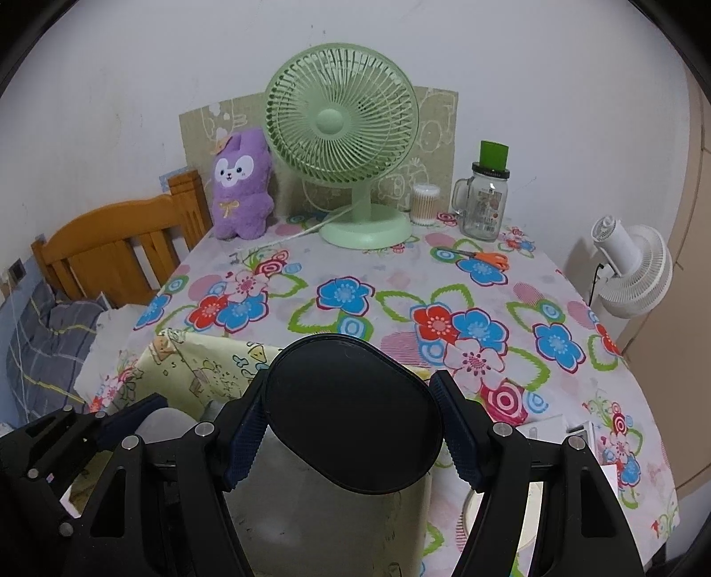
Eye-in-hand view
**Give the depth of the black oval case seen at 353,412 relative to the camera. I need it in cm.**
9.6 cm

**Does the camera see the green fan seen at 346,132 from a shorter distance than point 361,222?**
yes

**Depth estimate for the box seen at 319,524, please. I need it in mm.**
148 mm

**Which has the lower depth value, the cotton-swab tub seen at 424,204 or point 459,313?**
point 459,313

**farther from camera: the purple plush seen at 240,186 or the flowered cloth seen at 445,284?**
the purple plush

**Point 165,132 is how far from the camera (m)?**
0.425 m

